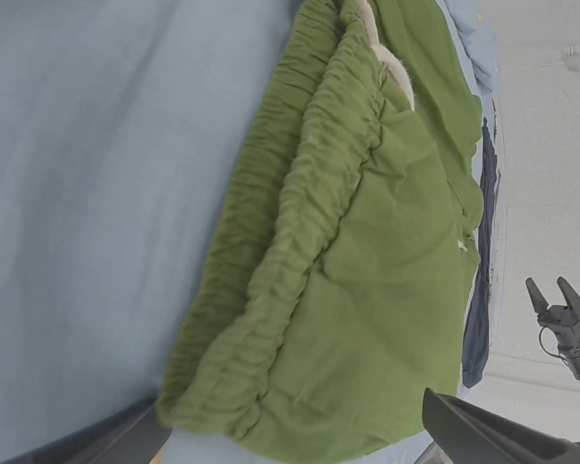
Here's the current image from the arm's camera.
Which of these two is further from the camera: the surface at [143, 288], the surface at [516, 279]?
The surface at [516, 279]
Estimate the camera's range to the surface at [535, 188]. Give it in cm.
Roughly 78.2 cm
Is the surface at [194, 274] nearer to the point the photo was taken from than the surface at [496, 342]? (Y/N)
Y
I'd like the distance from the camera to the surface at [220, 163]. Give it in cm.
Roughly 9.4 cm
